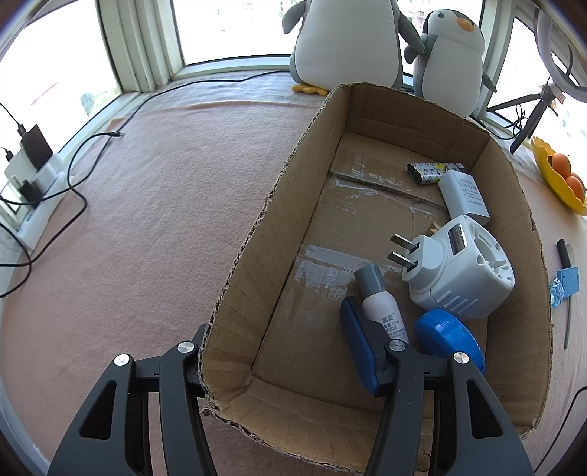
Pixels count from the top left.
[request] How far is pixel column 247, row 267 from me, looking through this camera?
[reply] Around 0.086 m.
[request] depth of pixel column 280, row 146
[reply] Roughly 0.215 m from the viewpoint.
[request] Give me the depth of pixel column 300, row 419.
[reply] Its depth is about 0.079 m.
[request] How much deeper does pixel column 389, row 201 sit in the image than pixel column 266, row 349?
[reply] by 0.058 m
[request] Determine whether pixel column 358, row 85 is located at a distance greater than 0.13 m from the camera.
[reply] Yes
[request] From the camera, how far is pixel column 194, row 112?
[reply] I'd say 0.270 m.
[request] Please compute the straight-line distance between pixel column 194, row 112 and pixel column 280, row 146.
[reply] Just about 0.166 m.
